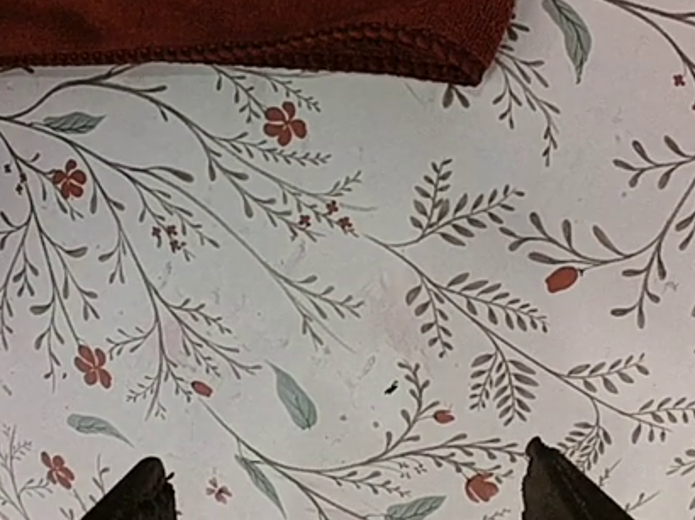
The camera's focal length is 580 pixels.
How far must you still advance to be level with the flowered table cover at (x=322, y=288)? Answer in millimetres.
94 mm.
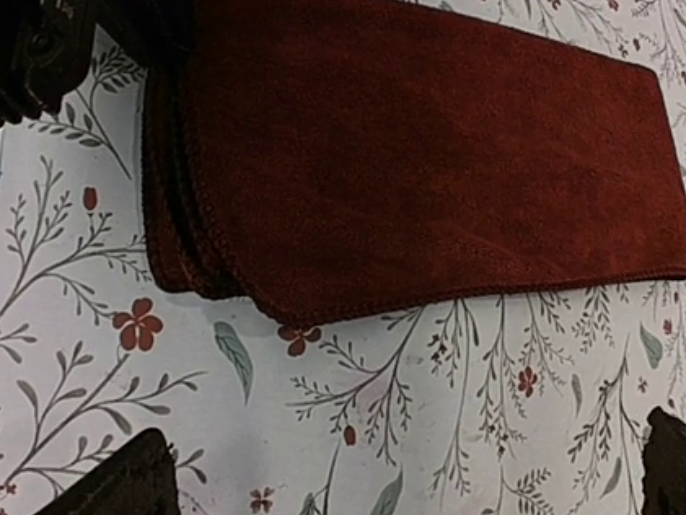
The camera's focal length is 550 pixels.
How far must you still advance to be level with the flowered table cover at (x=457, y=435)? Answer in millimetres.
99 mm.
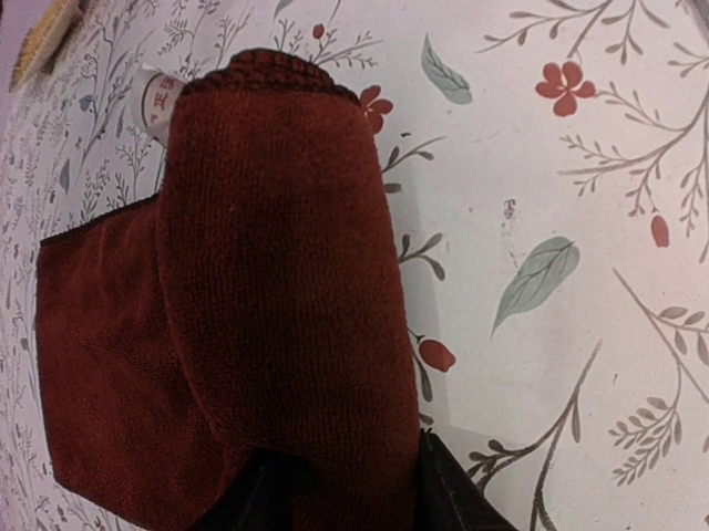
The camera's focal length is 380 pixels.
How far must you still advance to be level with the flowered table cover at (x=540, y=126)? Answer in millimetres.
38 mm.
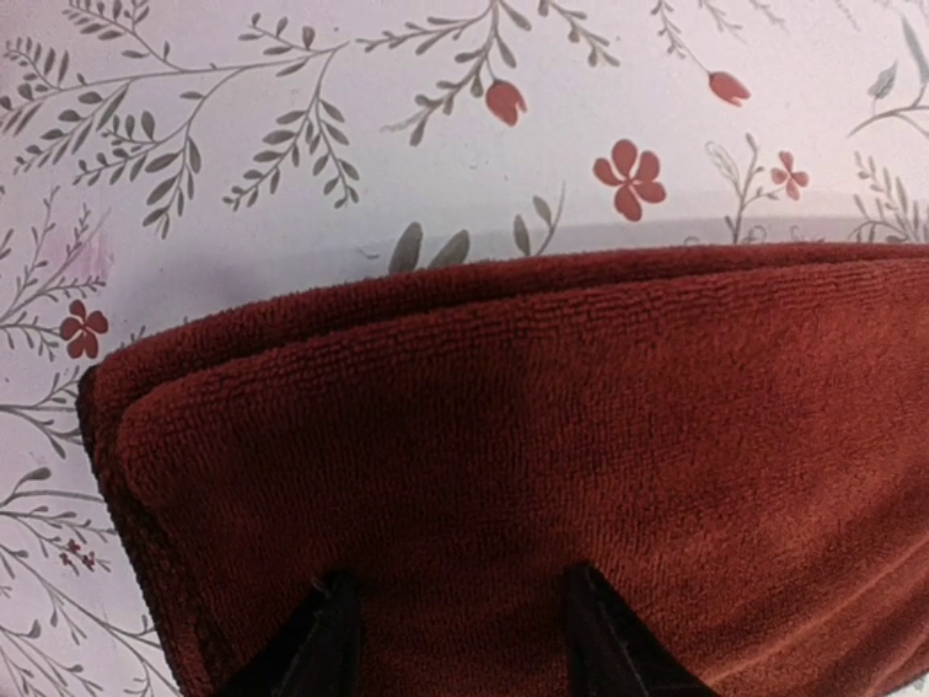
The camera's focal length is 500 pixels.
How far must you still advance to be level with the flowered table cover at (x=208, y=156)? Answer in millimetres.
38 mm.
